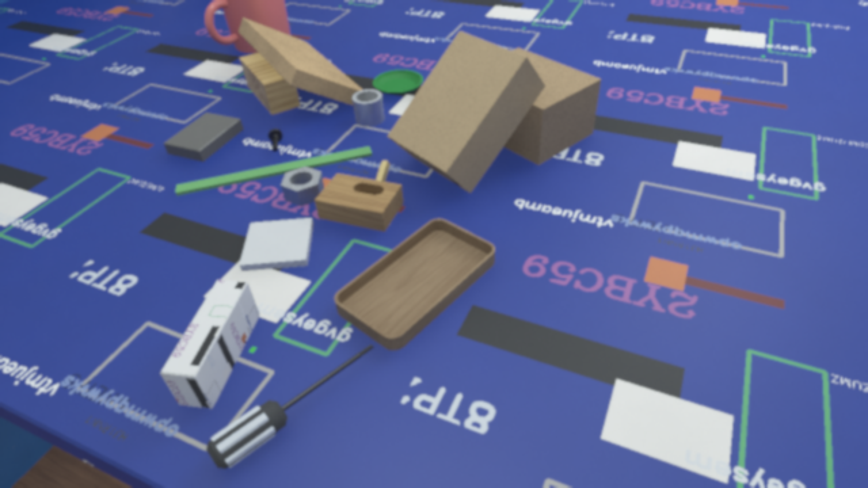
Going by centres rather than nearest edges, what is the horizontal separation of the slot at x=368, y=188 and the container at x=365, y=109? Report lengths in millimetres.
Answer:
152
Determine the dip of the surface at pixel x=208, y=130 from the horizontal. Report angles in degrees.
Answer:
0
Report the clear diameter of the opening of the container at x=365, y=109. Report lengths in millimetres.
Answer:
23
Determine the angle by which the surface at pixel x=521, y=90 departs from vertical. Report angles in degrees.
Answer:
0
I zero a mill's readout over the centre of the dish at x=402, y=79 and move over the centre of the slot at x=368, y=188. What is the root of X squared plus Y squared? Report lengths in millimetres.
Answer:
222
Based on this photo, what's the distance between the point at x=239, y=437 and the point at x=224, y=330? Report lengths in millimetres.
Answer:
72
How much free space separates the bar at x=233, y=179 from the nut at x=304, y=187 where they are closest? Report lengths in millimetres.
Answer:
21
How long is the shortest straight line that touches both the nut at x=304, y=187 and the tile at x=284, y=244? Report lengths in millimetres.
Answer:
25
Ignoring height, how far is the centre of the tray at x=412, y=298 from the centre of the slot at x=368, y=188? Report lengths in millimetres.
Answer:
104
